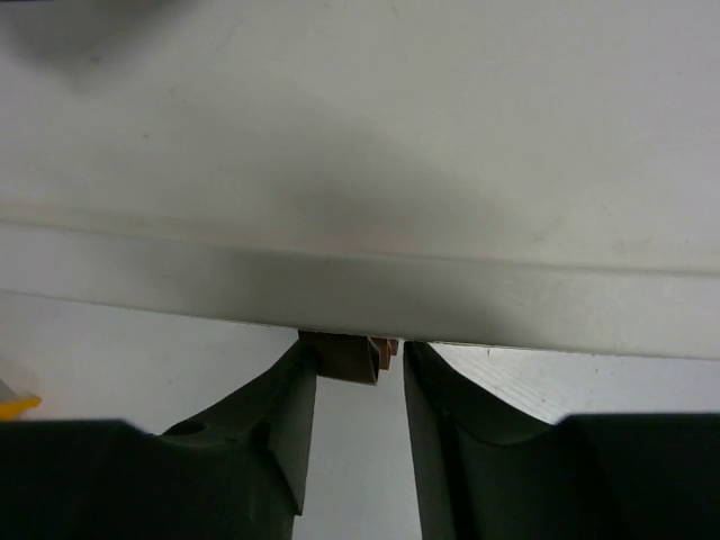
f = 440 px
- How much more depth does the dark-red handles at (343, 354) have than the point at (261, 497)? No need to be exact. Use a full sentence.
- The additional distance from the camera to the dark-red handles at (343, 354), beyond the point at (261, 497), is 3 inches.
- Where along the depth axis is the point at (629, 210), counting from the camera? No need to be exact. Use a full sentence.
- Along the camera's viewing axis, the point at (629, 210) is 4 inches out.
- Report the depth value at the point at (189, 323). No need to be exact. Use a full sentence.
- The estimated depth of the point at (189, 323) from the camera is 14 inches.
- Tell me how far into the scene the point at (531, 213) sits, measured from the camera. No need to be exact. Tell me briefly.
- The point at (531, 213) is at a depth of 4 inches.
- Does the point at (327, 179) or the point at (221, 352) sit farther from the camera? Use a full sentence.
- Of the point at (327, 179) and the point at (221, 352), the one farther from the camera is the point at (221, 352).
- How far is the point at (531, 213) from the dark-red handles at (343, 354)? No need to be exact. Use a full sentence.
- distance from the point at (531, 213) to the dark-red handles at (343, 354) is roughly 3 inches
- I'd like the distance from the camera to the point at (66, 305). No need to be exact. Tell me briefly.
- The depth at the point at (66, 305) is 14 inches.
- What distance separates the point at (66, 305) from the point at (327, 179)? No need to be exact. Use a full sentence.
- A string stretched from the point at (66, 305) to the point at (327, 179) would measure 14 inches.
